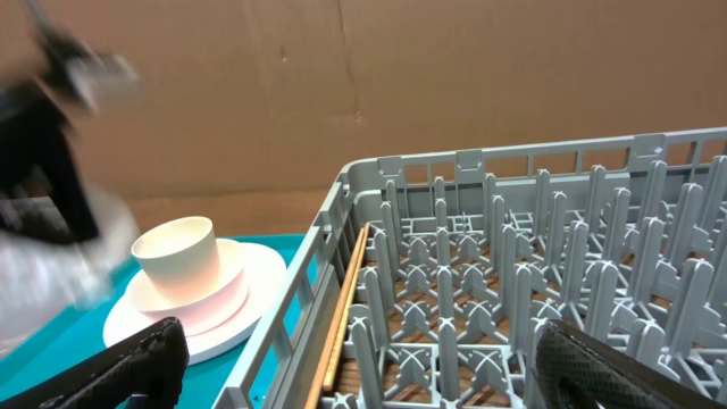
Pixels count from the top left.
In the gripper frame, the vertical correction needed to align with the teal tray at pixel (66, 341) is 8.7 inches down.
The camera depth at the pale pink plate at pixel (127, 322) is 14.4 inches.
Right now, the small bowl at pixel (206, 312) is 11.5 inches from the gripper tips.
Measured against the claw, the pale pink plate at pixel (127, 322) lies left.
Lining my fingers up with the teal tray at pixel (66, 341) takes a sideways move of 12.3 inches to the left.
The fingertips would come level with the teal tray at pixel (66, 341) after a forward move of 8.5 inches.
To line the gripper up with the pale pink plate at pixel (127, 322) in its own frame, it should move 9.2 inches to the left and 7.4 inches down.
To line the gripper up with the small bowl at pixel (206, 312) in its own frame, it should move 5.7 inches to the left and 6.4 inches down.
